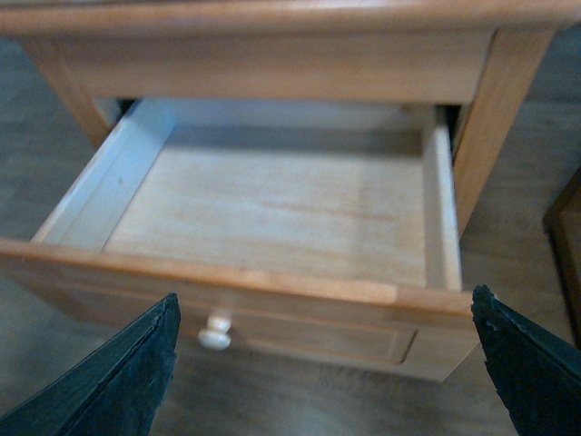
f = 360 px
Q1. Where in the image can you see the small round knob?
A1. (x=215, y=335)

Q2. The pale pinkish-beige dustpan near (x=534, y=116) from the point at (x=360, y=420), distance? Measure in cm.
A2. Not in the image

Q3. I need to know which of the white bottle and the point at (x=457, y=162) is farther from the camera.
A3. White bottle not found

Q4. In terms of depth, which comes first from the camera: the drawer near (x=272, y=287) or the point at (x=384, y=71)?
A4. The drawer near (x=272, y=287)

